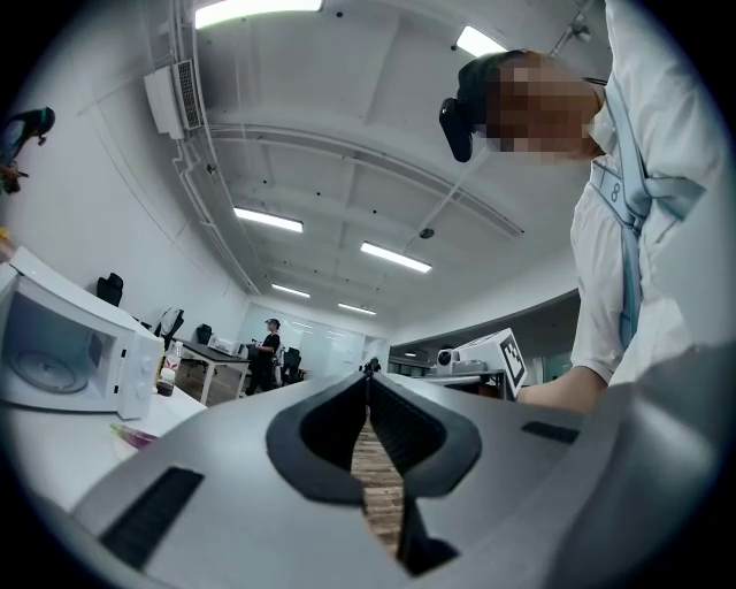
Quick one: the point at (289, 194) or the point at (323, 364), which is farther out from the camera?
The point at (323, 364) is more distant.
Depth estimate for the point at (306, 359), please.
About 16.5 feet from the camera.
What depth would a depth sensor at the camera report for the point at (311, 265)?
Maybe 16.1 feet.
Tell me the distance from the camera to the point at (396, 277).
Its depth is about 15.4 feet.
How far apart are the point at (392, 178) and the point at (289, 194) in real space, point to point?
Straight line: 6.0 feet.
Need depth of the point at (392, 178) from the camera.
7.3 feet from the camera.
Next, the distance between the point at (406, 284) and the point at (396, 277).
About 1.5 feet, straight-line.
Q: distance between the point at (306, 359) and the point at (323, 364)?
That's roughly 1.8 feet.
